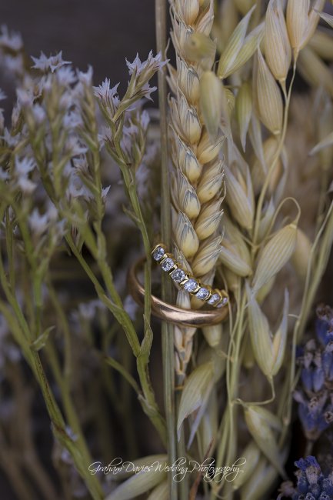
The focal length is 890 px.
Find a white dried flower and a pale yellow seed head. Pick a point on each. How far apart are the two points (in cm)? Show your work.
White dried flower: pixel (49, 62), depth ≈ 18.2 cm
Pale yellow seed head: pixel (211, 102), depth ≈ 17.1 cm
Offset across the image ≈ 3.4 cm
Depth offset = 18.2 - 17.1 = 1.1 cm
Total distance = √(offset across the image² + depth offset²) = √(3.4² + 1.1²) = 3.6 cm
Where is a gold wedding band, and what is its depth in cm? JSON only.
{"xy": [171, 308], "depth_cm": 19.2}
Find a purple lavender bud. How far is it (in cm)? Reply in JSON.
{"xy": [307, 420], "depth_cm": 21.1}
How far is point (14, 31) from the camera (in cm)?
27.0
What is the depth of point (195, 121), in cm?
18.3
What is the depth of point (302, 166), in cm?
22.7
